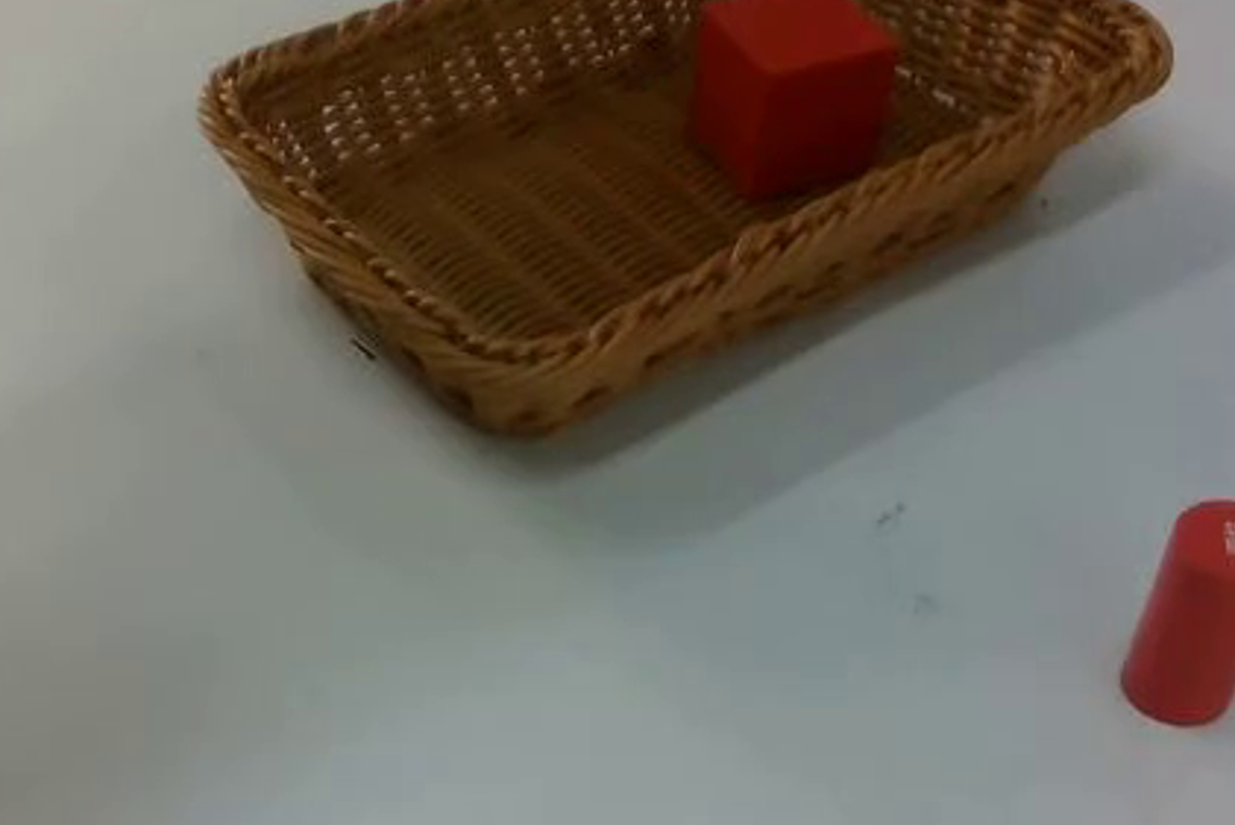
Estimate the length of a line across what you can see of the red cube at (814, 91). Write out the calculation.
Real size ≈ 6.5 cm
Edges: (700, 81), (890, 99)
Size in the image = √((890 − 700)² + (99 − 81)²) = 191 px
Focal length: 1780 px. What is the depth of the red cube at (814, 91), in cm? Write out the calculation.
Distance = focal length × real size ÷ size in the image = 1780 × 6.5 ÷ 191 = 60.6 cm
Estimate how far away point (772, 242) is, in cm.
54.5
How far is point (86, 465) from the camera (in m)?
0.579
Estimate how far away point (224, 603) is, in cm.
53.4
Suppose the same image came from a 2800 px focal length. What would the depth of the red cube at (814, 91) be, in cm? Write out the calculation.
Distance = focal length × real size ÷ size in the image = 2800 × 6.5 ÷ 191 = 95.3 cm
